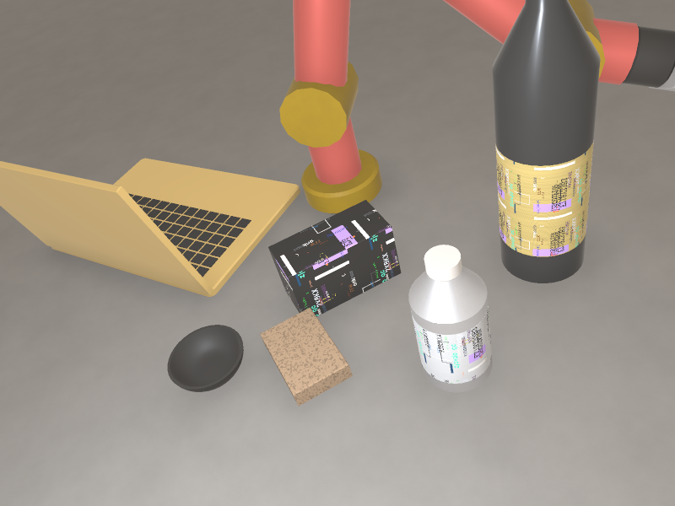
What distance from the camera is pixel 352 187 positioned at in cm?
78.6

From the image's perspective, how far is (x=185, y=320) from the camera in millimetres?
726

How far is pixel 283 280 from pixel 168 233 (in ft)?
0.787

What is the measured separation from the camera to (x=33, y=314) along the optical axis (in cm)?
79.5

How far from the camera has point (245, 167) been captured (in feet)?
3.086

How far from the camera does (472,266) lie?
2.260ft

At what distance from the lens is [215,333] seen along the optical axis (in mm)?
673

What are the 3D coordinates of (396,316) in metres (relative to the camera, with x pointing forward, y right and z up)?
(0.660, 0.064, -0.069)

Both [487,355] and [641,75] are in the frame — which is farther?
[641,75]

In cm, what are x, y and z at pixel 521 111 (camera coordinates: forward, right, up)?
(51.8, 15.7, 12.0)

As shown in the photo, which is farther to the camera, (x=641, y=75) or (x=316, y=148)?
(x=316, y=148)

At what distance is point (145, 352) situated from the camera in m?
0.702

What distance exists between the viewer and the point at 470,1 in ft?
1.979

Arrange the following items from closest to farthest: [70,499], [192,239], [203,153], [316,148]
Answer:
1. [70,499]
2. [316,148]
3. [192,239]
4. [203,153]

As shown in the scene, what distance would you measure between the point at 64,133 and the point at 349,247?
776 mm

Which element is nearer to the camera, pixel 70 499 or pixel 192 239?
pixel 70 499

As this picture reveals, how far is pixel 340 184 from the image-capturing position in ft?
2.613

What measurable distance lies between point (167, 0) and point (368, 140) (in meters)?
0.985

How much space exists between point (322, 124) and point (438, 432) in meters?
0.373

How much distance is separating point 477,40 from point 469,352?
2.379ft

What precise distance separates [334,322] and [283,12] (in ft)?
3.089

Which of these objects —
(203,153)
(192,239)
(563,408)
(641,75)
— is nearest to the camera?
(563,408)

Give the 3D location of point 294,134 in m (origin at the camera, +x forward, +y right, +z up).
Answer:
(0.738, -0.053, 0.144)
